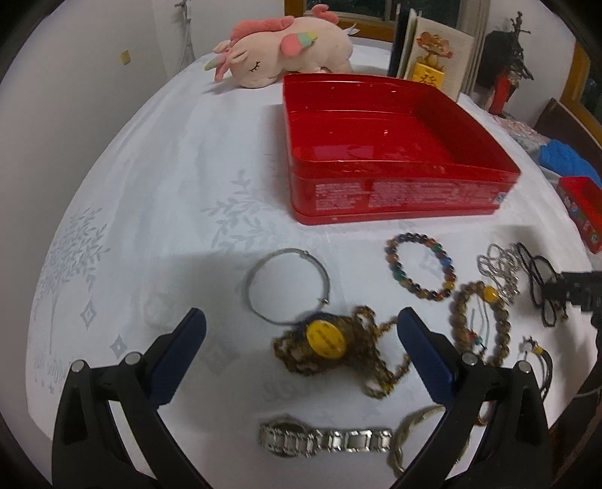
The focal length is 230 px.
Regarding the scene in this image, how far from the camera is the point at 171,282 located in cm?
16.7

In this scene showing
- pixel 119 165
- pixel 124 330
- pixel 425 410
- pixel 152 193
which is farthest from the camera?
pixel 119 165

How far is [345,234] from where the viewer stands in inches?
7.33

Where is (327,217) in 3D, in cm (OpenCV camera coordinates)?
(2.2, -2.5, 18.8)

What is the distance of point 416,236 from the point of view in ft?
0.59

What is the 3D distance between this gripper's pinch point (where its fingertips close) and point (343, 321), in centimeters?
3.1

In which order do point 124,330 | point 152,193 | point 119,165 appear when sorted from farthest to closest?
point 119,165 > point 152,193 > point 124,330

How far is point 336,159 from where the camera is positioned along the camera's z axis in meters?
0.24

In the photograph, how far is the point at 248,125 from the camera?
0.963 feet

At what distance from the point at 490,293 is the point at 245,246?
0.21m

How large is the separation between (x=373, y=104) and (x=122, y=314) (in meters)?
0.43

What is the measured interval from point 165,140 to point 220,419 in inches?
14.86

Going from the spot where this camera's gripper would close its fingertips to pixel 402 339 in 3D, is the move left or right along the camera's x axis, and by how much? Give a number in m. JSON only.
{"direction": "right", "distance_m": 0.049}

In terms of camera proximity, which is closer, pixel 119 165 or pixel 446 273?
pixel 446 273

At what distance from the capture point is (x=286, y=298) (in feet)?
0.52

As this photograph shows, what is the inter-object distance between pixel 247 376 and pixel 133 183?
0.28m

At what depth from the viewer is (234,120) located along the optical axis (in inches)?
12.12

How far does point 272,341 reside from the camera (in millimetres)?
142

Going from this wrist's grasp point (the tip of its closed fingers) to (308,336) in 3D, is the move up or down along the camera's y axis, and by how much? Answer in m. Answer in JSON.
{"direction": "down", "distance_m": 0.020}

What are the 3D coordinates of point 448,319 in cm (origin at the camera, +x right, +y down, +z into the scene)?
(11.0, 5.4, 14.2)

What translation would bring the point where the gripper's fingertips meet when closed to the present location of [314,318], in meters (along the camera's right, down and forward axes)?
(0.008, 0.011, 0.014)

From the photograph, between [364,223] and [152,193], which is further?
[152,193]

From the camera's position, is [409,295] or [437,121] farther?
[437,121]

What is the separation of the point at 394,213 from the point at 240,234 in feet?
0.44

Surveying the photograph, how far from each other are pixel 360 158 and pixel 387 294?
162 millimetres

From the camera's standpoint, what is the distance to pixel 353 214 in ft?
0.62

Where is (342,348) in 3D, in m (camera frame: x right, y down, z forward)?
(0.025, 0.061, 0.129)
